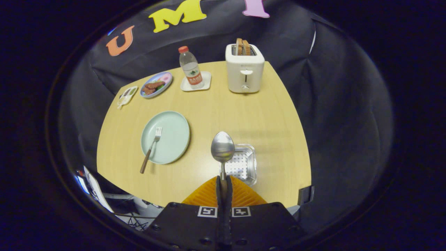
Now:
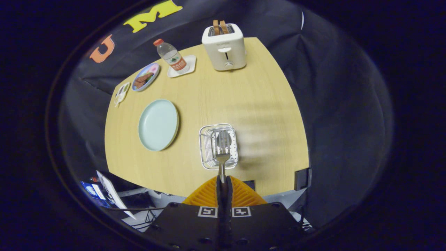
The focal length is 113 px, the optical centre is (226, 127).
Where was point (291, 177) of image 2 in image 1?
[295, 195]
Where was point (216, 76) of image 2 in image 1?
[230, 97]
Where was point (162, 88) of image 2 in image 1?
[173, 100]
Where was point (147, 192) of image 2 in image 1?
[132, 200]
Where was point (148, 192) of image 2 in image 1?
[134, 200]
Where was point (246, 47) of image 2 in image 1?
[263, 72]
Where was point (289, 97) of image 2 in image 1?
[295, 123]
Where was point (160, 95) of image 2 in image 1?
[171, 107]
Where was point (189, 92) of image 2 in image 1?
[203, 109]
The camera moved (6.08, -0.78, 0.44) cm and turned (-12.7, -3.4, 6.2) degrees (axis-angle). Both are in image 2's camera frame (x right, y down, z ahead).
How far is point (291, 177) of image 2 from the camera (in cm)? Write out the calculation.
Same point in image 1: (295, 195)
Lens distortion: too large to triangulate
Estimated depth ≈ 28.4 cm
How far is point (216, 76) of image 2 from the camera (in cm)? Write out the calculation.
Same point in image 1: (230, 97)
Lens distortion: too large to triangulate
Estimated depth ≈ 38.5 cm
